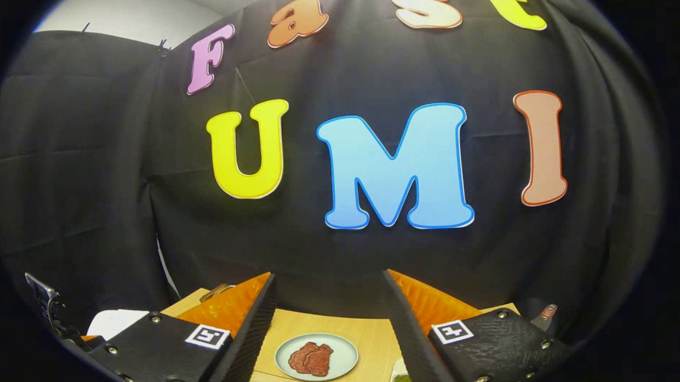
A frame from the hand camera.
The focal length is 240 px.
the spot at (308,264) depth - 0.58 metres.
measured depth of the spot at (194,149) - 0.63 metres.
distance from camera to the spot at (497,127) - 0.39 metres.
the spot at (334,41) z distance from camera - 0.49 metres.
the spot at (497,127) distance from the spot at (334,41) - 0.47 metres.
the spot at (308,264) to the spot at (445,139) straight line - 0.47 metres.
